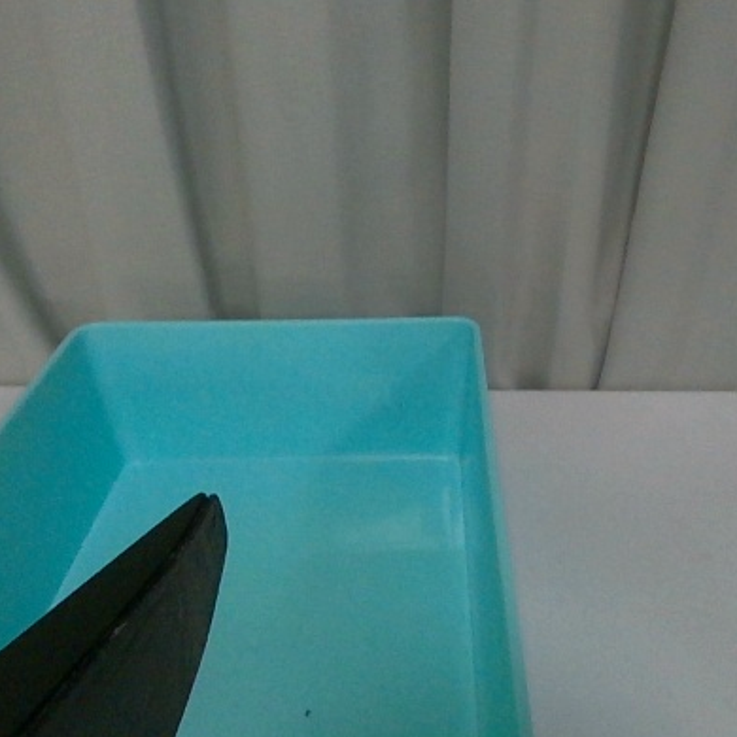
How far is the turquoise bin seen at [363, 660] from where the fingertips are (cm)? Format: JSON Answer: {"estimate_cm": 30.3}
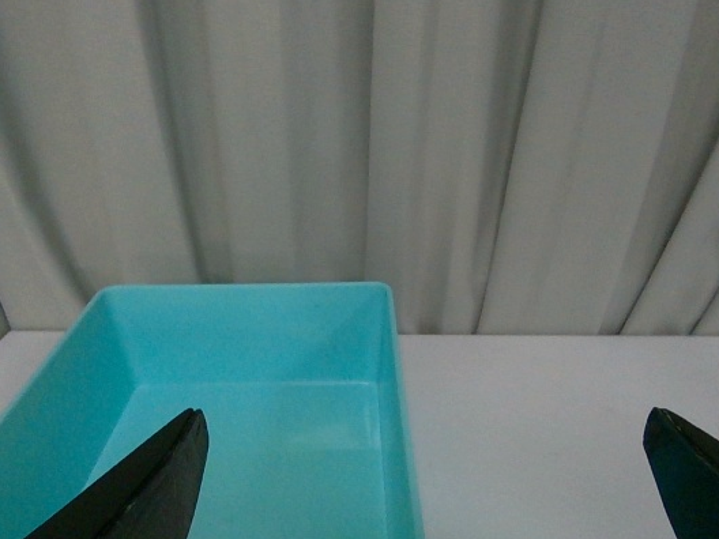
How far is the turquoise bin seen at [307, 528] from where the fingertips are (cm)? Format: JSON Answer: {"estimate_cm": 30.3}
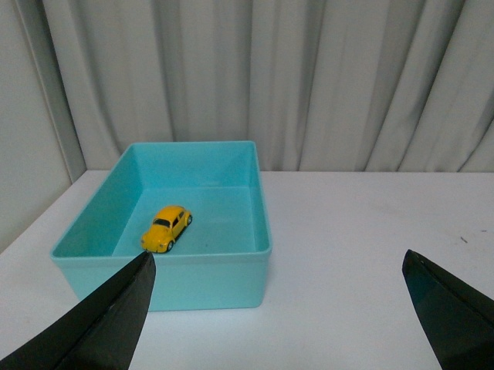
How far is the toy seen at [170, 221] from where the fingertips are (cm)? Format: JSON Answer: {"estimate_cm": 38.5}
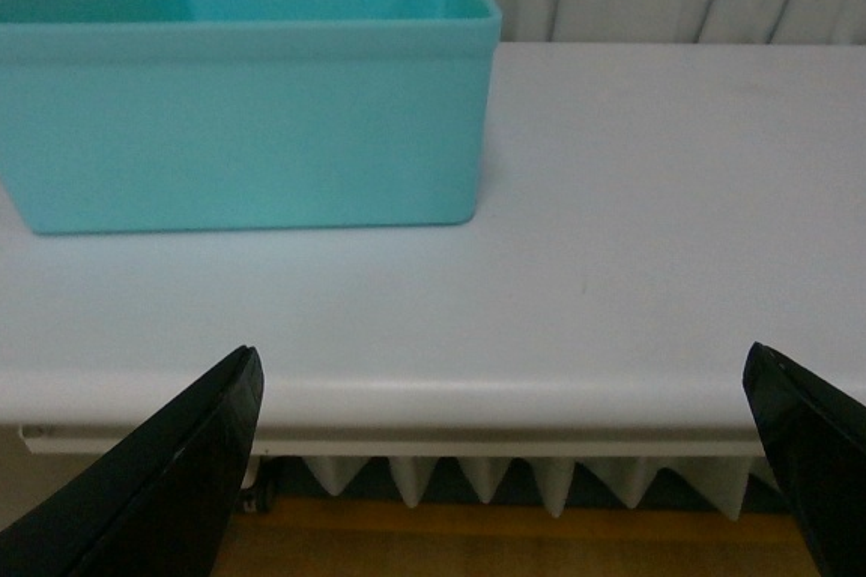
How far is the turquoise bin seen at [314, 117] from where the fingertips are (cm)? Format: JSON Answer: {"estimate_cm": 21.5}
